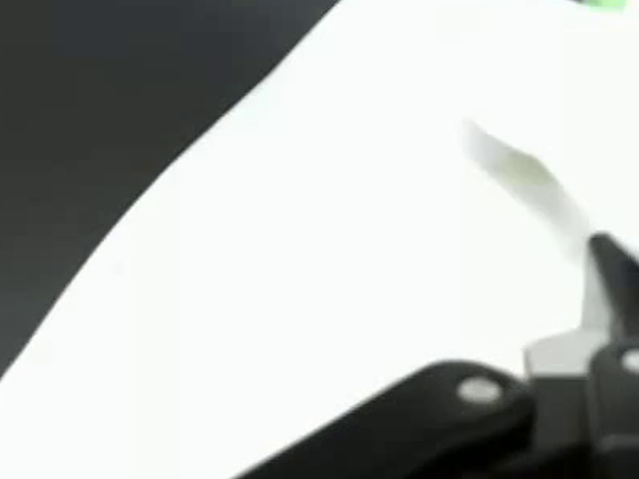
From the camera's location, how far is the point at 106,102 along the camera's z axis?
0.450 meters

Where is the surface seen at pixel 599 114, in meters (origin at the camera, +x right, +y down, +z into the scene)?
(0.042, -0.019, 0.171)

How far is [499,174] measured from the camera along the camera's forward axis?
7.13 inches

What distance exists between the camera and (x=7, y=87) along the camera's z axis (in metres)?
0.448

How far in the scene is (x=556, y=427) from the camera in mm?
123

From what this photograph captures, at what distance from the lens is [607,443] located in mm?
105

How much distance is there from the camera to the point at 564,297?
17.3 centimetres

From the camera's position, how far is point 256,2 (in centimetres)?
43.3

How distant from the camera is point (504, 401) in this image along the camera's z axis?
4.62 inches

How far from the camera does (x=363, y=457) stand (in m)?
0.109
